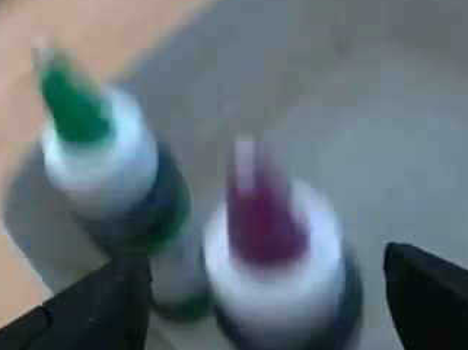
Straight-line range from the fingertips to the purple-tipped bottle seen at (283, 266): 21 millimeters.
